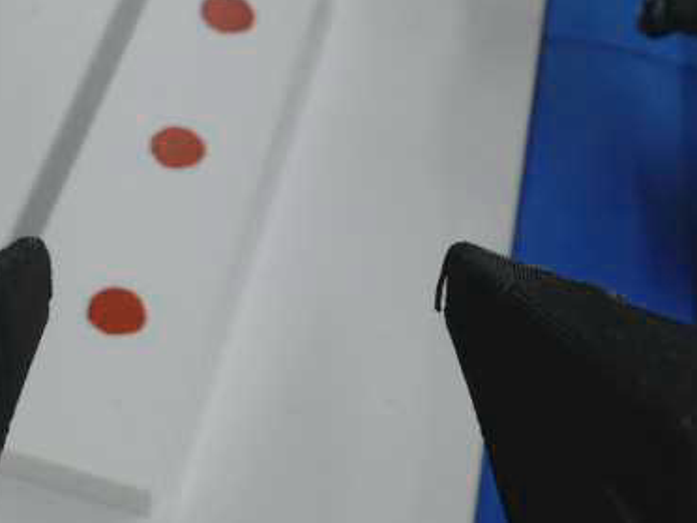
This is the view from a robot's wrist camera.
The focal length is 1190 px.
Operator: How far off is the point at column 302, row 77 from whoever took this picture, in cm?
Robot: 39.9 centimetres
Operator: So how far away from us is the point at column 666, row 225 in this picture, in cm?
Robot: 40.5 centimetres
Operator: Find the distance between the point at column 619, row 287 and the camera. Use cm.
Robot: 38.7 centimetres
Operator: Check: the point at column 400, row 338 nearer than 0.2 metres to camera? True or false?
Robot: false
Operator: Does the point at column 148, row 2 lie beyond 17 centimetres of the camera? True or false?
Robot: true
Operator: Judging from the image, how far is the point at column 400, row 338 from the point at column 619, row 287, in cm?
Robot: 7.8 centimetres
